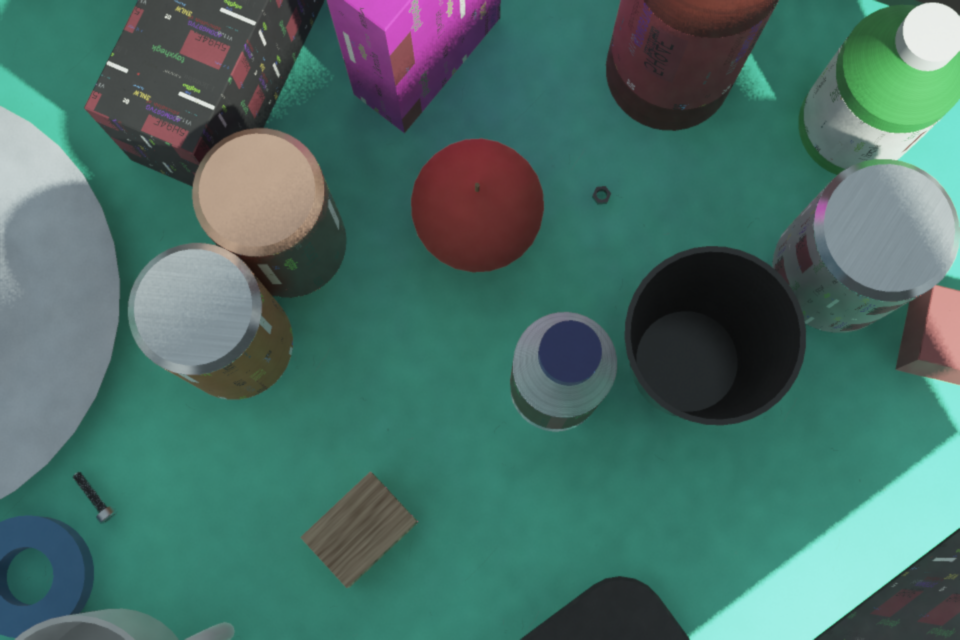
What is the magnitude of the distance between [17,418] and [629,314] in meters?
0.352

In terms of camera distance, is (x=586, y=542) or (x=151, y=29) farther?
(x=586, y=542)

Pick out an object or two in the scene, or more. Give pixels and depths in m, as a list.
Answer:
- block (359,530): 0.756 m

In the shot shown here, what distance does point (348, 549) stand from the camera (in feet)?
2.474

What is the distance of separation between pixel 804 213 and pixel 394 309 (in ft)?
0.778

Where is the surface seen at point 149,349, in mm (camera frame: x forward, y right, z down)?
(672, -161, 14)

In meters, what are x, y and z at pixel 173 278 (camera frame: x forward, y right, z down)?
(0.677, -0.151, -0.020)

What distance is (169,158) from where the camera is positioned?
0.751 metres

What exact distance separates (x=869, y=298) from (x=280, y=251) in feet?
0.971

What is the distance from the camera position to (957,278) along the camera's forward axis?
0.800 m

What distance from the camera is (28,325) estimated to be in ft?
2.601

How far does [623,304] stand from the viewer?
798mm

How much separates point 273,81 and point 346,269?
116 millimetres

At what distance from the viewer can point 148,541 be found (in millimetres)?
776

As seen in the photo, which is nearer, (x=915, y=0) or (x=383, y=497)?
(x=383, y=497)

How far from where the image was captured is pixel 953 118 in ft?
2.678

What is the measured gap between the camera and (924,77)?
27.04 inches

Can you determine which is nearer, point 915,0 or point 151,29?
point 151,29
